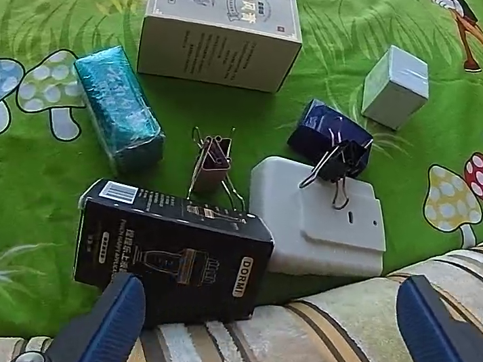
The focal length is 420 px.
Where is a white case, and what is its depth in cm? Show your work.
Pixel: (315, 238)
Edges: (314, 273), (319, 180)
Size in pixels = sqrt((319 - 314)^2 + (273 - 180)^2) = 93 px
Real size ≈ 5.2 cm
Distance from the camera = focal length * real size / size in pixels = 420 * 5.2 / 93 = 23.5 cm
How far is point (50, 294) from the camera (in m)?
0.180
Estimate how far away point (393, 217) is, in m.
0.273
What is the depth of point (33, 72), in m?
0.230
